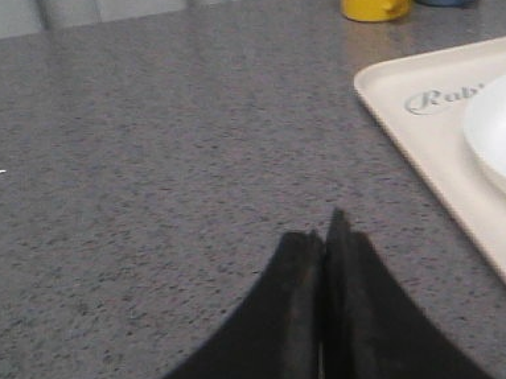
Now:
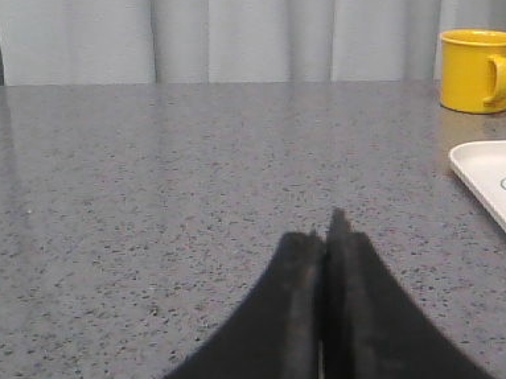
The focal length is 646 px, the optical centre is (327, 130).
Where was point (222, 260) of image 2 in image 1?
[144, 239]
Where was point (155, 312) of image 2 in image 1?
[83, 316]
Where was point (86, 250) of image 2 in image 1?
[2, 256]
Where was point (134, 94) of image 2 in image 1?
[22, 49]
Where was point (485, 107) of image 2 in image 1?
[387, 15]
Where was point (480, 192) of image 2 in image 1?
[386, 123]
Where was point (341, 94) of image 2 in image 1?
[243, 16]
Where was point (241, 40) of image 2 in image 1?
out of view
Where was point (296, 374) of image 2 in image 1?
on the gripper
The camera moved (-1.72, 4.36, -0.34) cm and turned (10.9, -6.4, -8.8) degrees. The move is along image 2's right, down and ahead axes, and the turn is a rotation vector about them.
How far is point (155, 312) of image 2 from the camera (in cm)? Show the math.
Match in image 1: (83, 316)
Lens distortion: small
With the camera's turn undone = (83, 316) rotated by (-10.9, 6.4, 8.8) degrees = (113, 411)
Parallax in y = 411 − 312 = 99 px
Pixels from centre = 411 − 130 = 281 px
Depth = (focal length × move down − pixels from centre × move ahead) ÷ parallax = (646 × 4.36 − 281 × (-0.34)) ÷ 99 = (2816.56 − (-95.54)) ÷ 99 = 2912.1 ÷ 99 = 29.4 cm
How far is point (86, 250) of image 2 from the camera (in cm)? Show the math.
Match in image 1: (2, 256)
Lens distortion: small
With the camera's turn undone = (2, 256) rotated by (-10.9, 6.4, 8.8) degrees = (50, 333)
Parallax in y = 333 − 250 = 83 px
Pixels from centre = 333 − 130 = 203 px
Depth = (focal length × move down − pixels from centre × move ahead) ÷ parallax = (646 × 4.36 − 203 × (-0.34)) ÷ 83 = (2816.56 − (-69.02)) ÷ 83 = 2885.58 ÷ 83 = 34.8 cm
